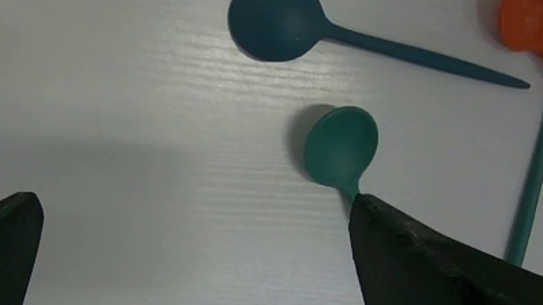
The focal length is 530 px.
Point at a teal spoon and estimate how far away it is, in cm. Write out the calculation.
Pixel: (343, 138)
Endpoints: (324, 185), (357, 108)
Span in pixels = √((357 − 324)² + (185 − 108)²) = 84 px
Physical span ≈ 4.2 cm
Distance from the camera = focal length × physical span ÷ span in pixels = 530 × 4.2 ÷ 84 = 26.5 cm
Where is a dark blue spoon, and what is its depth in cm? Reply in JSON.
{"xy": [278, 19], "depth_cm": 25.4}
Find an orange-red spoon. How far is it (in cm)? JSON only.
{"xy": [528, 6], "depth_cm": 27.9}
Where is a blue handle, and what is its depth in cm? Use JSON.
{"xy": [417, 56], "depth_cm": 27.8}
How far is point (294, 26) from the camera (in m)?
0.256
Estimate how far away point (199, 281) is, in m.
0.270
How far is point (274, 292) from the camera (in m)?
0.280
